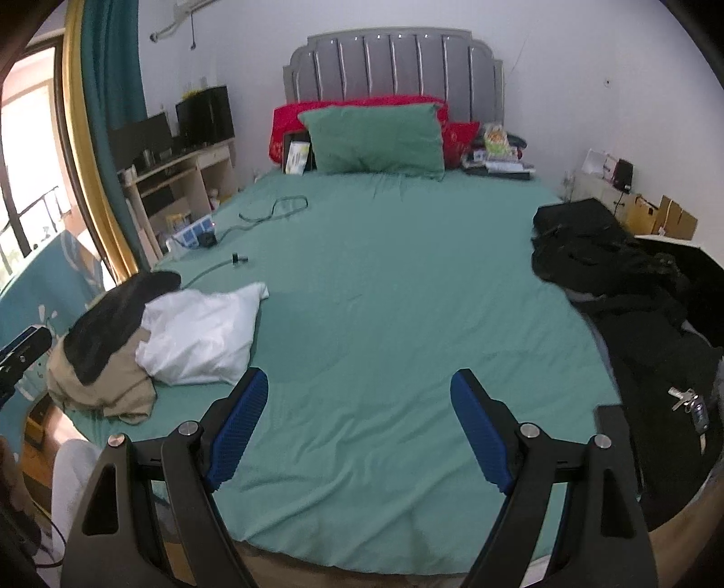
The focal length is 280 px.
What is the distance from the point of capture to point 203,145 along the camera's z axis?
147.7 cm

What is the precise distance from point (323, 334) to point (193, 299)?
27.5cm

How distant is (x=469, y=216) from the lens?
0.772 m

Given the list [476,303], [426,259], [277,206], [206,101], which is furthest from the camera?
[206,101]

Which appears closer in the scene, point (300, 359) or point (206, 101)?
point (300, 359)

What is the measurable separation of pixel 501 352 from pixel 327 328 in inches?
11.31

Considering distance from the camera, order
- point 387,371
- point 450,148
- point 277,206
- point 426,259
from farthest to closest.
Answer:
point 450,148 > point 277,206 > point 426,259 > point 387,371

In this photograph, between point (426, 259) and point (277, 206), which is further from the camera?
point (277, 206)

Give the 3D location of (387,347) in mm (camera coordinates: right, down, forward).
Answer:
(45, 72, 426)

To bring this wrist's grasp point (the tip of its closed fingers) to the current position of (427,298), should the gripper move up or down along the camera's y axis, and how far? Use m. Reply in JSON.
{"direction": "up", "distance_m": 0.041}

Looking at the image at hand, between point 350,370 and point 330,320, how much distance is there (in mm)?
115

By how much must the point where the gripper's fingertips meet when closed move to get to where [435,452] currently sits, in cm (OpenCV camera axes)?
(9.1, 14.5, 16.0)

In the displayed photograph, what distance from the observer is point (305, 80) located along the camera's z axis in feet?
4.684

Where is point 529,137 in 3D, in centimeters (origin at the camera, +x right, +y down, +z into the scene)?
(121.8, -116.3, 145.9)

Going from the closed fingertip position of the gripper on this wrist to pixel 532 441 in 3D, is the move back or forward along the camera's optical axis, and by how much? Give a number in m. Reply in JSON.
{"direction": "back", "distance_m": 0.067}

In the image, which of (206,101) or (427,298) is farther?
(206,101)

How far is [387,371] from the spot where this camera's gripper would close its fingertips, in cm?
27.3

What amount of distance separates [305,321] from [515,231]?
62.4 cm

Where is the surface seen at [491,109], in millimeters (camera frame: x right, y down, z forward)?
(866, -1242, 1350)

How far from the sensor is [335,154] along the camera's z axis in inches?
46.68

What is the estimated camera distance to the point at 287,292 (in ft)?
1.819

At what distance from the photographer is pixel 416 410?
337mm

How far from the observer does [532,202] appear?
0.862 m

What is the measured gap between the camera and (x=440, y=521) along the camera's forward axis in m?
0.222

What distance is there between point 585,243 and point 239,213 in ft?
3.602

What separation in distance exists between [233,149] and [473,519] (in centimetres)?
236.6

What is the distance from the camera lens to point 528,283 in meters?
0.509
